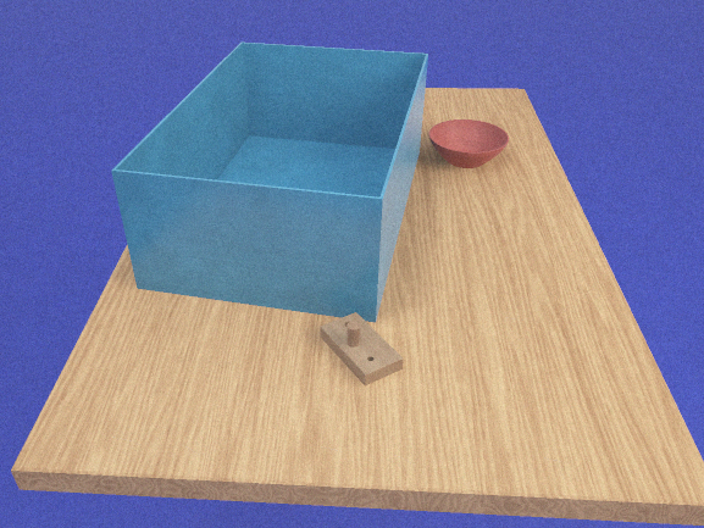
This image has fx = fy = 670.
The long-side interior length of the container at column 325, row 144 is 15.7 inches.
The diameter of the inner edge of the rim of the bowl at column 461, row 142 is 4.3 inches.
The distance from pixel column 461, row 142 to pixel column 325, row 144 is 8.1 inches.
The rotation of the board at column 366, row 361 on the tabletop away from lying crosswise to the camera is 57 degrees.
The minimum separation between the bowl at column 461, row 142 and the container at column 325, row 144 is 0.5 inches.
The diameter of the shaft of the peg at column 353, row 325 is 0.5 inches.
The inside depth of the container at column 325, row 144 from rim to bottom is 5.6 inches.
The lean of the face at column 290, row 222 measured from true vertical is 0 degrees.
